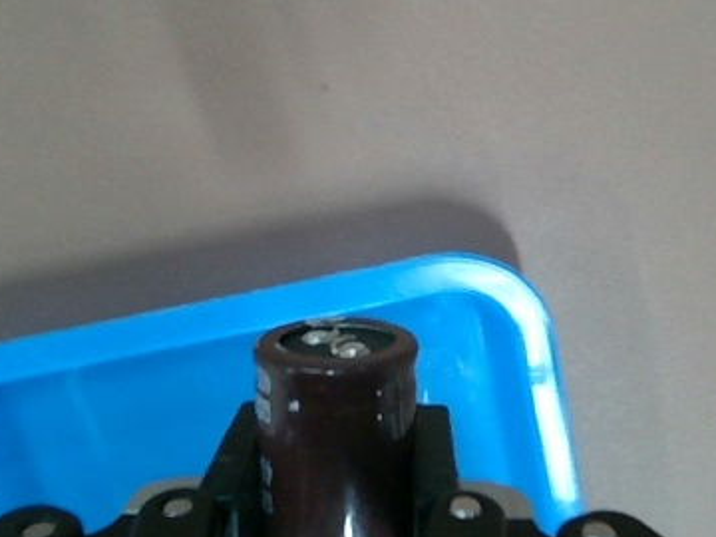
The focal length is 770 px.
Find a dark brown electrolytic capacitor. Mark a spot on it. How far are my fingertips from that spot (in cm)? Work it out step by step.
Where the fingertips would meet: at (341, 474), depth ≈ 16.4 cm
Dark brown electrolytic capacitor: at (335, 396), depth ≈ 12.7 cm
Forward = object depth − fingertip depth = 12.7 − 16.4 = -3.7 cm
Right of the fingertips ≈ 0.1 cm
Down from the fingertips ≈ -2.7 cm
Total distance = √(forward² + right² + down²) = √((-3.7)² + 0.1² + (-2.7)²) = 4.6 cm
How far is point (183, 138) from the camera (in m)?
0.283
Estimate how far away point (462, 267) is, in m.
0.263
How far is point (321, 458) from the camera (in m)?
0.129
